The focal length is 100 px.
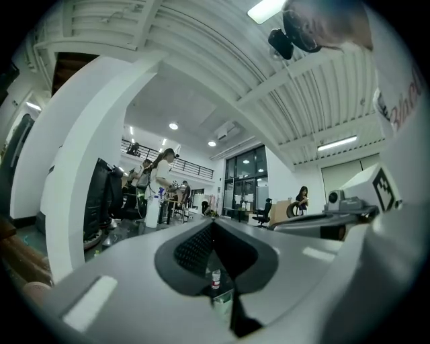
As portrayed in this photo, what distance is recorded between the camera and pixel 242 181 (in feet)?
20.164

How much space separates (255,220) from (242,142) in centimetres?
431.6

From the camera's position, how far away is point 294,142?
2272 mm

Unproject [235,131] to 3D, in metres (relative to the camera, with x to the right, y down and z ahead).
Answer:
(1.298, -2.416, 5.825)

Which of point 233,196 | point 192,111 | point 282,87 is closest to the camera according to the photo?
point 282,87

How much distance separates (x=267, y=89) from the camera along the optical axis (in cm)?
118.2

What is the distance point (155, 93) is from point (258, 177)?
275.94 inches

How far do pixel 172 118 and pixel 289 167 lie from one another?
654.4 centimetres

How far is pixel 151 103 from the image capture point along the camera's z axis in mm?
4495

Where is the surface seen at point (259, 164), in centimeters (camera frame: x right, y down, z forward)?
(260.1, -39.8, 548.0)

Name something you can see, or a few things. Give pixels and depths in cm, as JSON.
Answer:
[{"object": "spray bottle", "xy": [153, 210], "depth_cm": 60.5}]

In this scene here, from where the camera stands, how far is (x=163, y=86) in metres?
3.689

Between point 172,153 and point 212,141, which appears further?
point 212,141

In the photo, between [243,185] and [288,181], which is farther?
[243,185]

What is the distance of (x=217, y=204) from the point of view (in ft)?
22.199

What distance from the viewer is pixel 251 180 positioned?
18.590ft

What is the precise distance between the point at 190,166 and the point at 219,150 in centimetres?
240.3

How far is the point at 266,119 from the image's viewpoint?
186.3 centimetres
